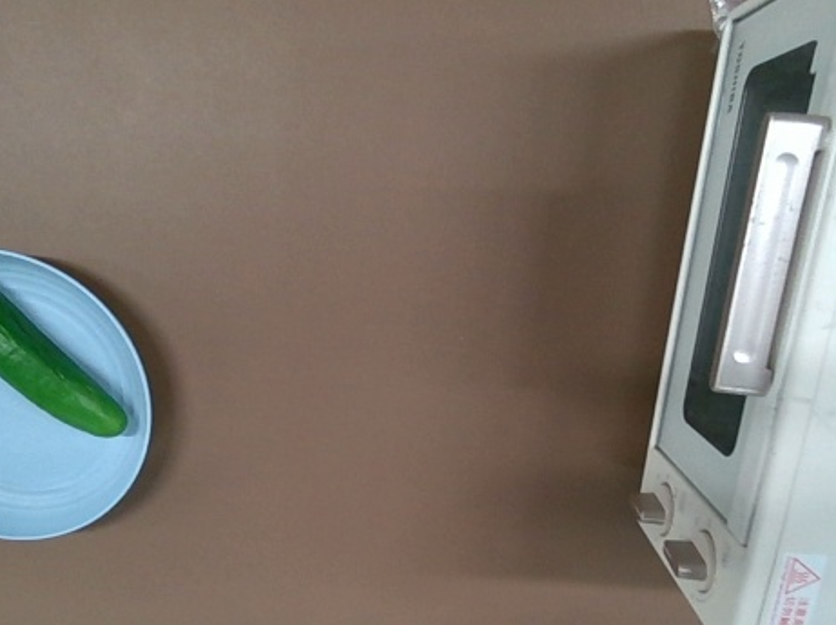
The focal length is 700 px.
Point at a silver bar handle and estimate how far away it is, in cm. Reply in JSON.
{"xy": [791, 140], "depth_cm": 32.1}
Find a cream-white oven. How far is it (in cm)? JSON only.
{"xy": [816, 502], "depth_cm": 34.7}
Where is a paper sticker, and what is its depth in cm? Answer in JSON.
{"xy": [800, 576], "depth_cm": 35.7}
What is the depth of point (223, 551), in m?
0.58
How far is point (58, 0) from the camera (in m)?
0.47
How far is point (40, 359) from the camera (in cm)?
49.8
